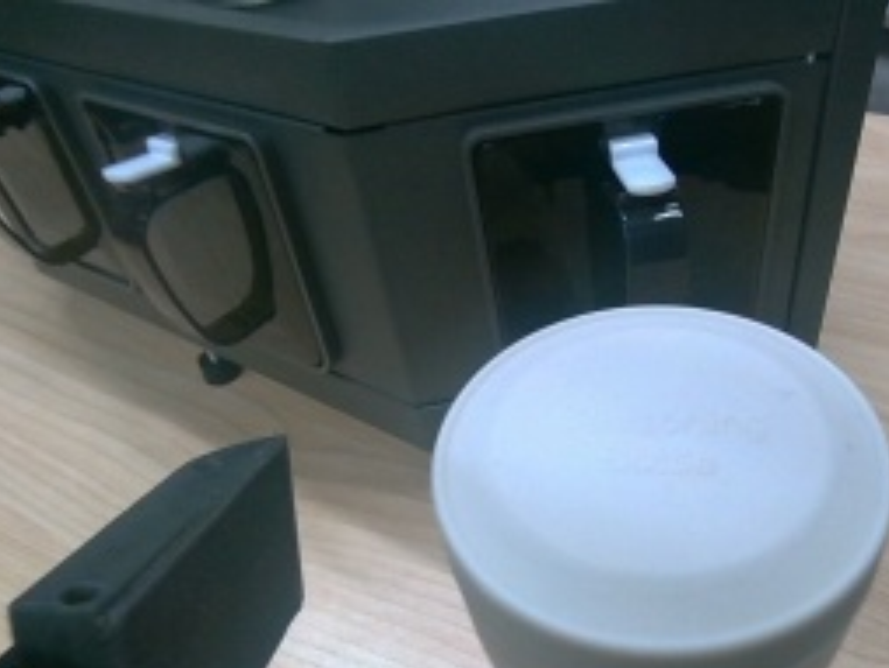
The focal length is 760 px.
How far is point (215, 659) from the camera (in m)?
0.078
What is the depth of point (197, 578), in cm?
7.4
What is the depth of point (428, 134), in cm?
20.6
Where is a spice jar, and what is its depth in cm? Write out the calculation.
Position in the image: (663, 578)
Edges: (456, 571), (873, 571)
Apparent span = 873 - 456 = 417 px
True span ~ 5.2 cm
Distance = focal length * true span / apparent span = 760 * 5.2 / 417 = 9.5 cm
